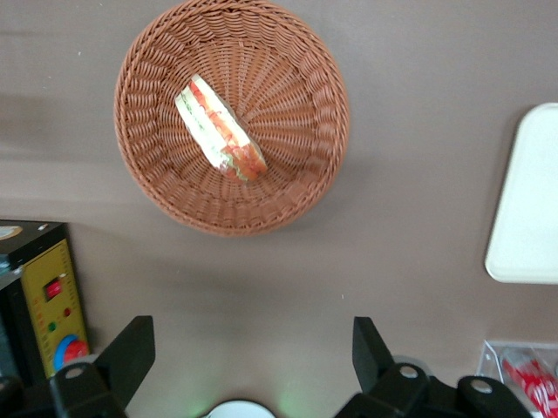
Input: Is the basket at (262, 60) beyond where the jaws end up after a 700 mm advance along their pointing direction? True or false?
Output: false
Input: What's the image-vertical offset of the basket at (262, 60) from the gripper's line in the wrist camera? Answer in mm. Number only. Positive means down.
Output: -201
